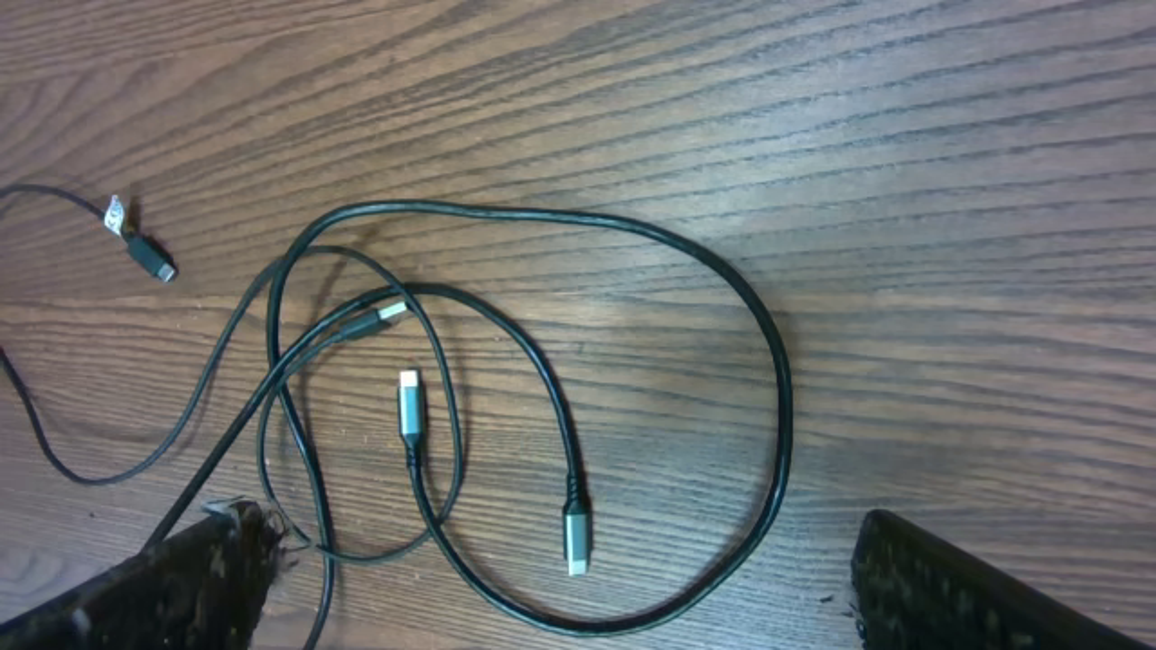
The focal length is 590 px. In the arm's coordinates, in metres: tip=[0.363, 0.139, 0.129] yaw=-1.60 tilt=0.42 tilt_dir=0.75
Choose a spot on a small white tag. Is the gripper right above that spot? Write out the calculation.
Small white tag: at (114, 215)
Going straight down, the gripper lands at: (681, 369)
Gap right in the picture ≈ -0.287 m
Gap up in the picture ≈ 0.060 m
Picture right, in the arm's axes = (cos(yaw), sin(yaw)) = (cos(-1.60), sin(-1.60)) = (-0.029, -1.000)
Picture up, in the arm's axes = (-sin(yaw), cos(yaw)) = (1.000, -0.029)
Move = gap right × picture right + gap up × picture up = -0.287 × (-0.029, -1.000) + 0.060 × (1.000, -0.029) = (0.068, 0.285) m
Goal = tip + move = (0.363, 0.139) + (0.068, 0.285) = (0.431, 0.424) m
Length of the move = √(0.068² + 0.285²) = 0.293 m
Lined up (within 0.02 m)? 0.293 ≥ 0.02, so no
